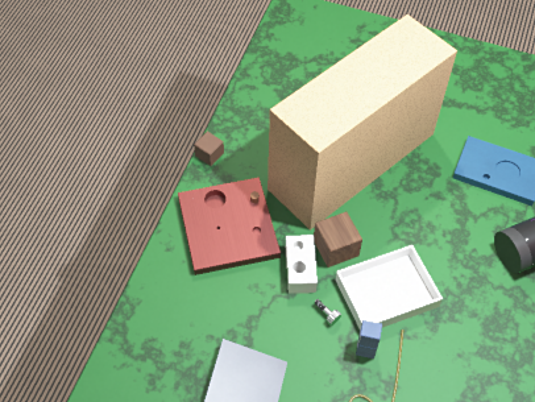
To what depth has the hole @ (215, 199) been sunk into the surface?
About 0.013m.
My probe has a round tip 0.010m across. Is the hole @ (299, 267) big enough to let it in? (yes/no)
Yes.
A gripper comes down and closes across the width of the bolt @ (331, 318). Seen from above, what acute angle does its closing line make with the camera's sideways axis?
About 45 deg.
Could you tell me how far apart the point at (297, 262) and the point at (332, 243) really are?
About 0.051m.
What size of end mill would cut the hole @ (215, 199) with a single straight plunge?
About 0.029m.
